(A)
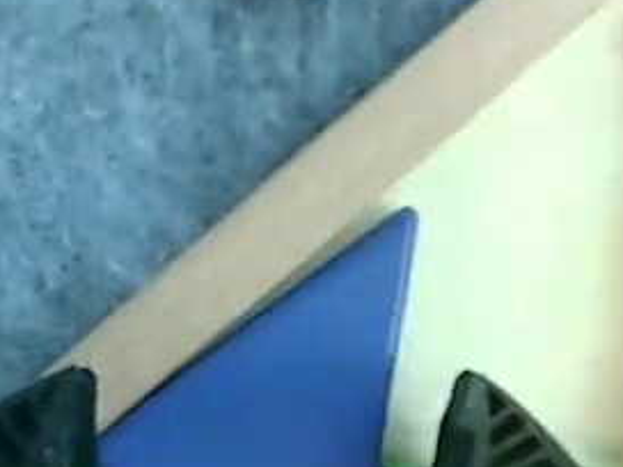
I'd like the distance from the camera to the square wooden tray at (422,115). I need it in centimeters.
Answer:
I'd estimate 12.3 centimetres.
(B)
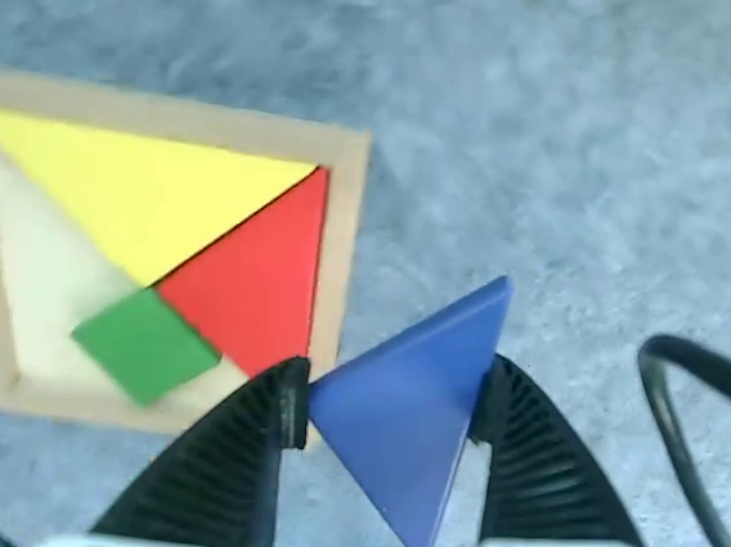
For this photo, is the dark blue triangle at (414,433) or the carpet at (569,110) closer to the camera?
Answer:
It looks like the dark blue triangle is nearer.
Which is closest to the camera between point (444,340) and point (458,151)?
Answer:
Point (444,340) is closer to the camera.
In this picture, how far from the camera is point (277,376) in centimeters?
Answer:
Around 11.4 centimetres.
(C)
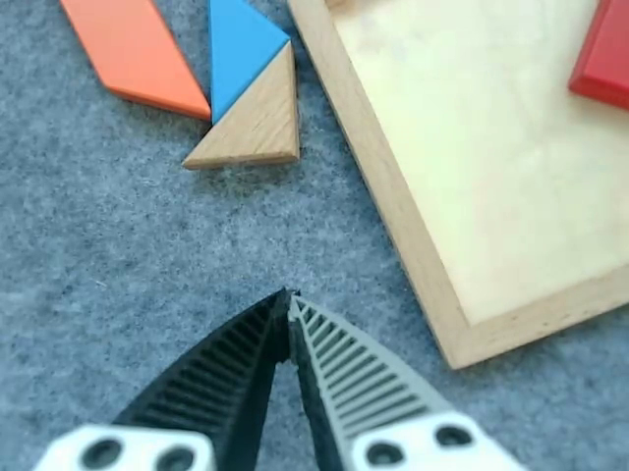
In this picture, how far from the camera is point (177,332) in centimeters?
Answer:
Maybe 13.6 centimetres.
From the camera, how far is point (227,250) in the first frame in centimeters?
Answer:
It's about 12.1 centimetres away.
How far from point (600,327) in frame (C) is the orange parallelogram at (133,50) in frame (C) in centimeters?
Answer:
Best guess: 15.6 centimetres.
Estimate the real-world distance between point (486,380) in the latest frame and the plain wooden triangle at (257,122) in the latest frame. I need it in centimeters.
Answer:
Best guess: 9.8 centimetres.
